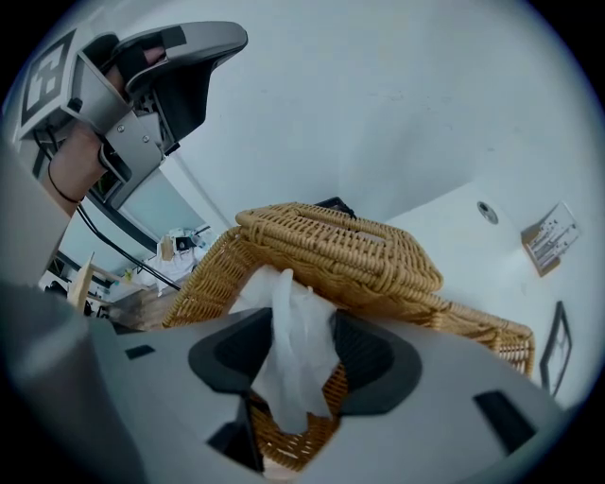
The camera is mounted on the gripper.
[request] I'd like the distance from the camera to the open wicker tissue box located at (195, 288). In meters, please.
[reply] 0.105 meters
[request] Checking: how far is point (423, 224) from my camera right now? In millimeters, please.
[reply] 200 millimeters
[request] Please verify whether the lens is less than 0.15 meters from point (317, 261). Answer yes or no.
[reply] Yes
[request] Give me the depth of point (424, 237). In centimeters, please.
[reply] 18.8 centimeters
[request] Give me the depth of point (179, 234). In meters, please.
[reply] 1.196 meters
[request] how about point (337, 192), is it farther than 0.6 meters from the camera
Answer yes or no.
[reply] Yes
